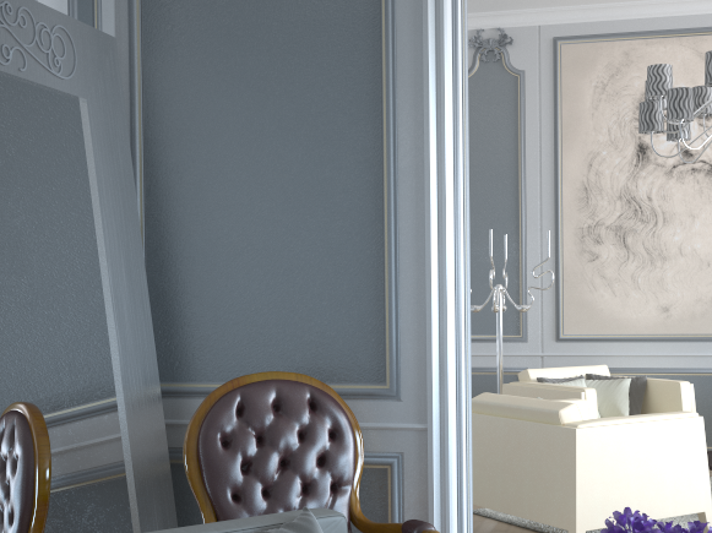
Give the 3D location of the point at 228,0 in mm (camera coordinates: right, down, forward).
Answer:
(-371, -776, 3242)

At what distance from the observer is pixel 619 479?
13.1 feet

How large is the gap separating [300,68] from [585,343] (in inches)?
150

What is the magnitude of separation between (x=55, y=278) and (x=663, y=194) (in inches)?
176

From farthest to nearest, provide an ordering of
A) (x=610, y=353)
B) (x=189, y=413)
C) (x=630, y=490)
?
1. (x=610, y=353)
2. (x=630, y=490)
3. (x=189, y=413)

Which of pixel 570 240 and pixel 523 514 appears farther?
pixel 570 240

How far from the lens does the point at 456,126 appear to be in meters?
3.14

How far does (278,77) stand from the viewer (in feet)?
10.5

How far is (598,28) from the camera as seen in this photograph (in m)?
6.52

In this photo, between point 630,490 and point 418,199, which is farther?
point 630,490

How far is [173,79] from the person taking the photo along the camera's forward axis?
3283mm

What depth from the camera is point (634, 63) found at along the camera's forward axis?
254 inches

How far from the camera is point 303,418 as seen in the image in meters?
2.92

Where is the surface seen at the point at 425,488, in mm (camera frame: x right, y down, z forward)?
(198, 628, 3043)

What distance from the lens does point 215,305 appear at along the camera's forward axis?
323 centimetres

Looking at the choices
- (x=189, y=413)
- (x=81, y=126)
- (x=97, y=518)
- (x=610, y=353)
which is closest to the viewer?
(x=97, y=518)

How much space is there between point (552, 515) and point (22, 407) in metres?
2.18

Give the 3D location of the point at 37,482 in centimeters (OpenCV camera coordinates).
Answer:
(-74, 50, 254)

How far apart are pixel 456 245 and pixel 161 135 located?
94 centimetres

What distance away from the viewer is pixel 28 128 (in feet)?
8.98

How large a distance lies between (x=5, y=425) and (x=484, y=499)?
7.84 feet

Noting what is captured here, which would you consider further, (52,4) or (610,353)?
(610,353)

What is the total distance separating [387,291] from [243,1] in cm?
95
